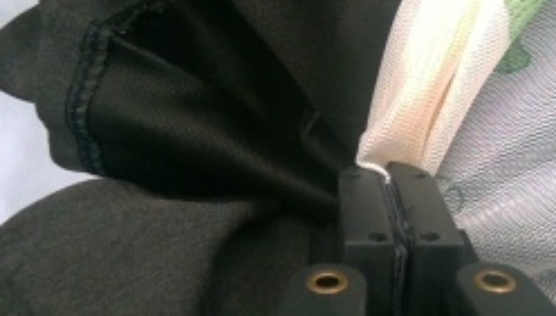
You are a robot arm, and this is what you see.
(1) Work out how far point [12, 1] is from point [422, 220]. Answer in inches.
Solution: Approx. 11.0 in
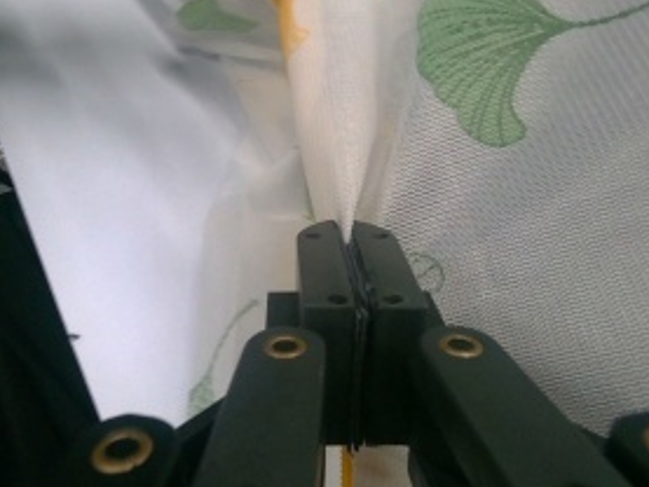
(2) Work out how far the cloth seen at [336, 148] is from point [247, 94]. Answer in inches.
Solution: Approx. 5.7 in
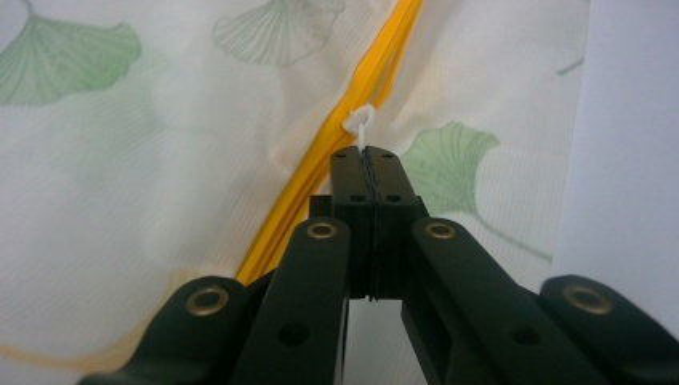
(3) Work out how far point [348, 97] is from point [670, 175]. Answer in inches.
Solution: Approx. 5.5 in
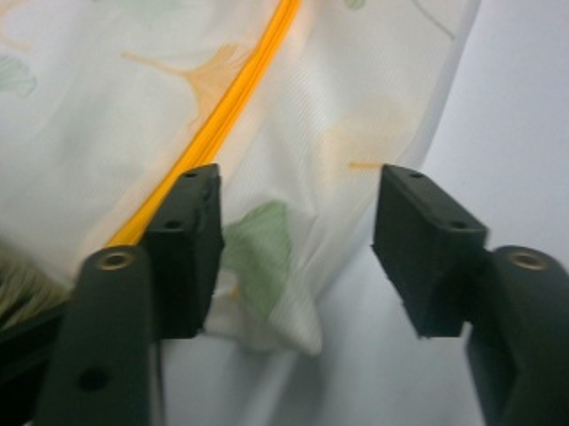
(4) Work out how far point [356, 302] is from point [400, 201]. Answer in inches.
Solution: Approx. 2.2 in
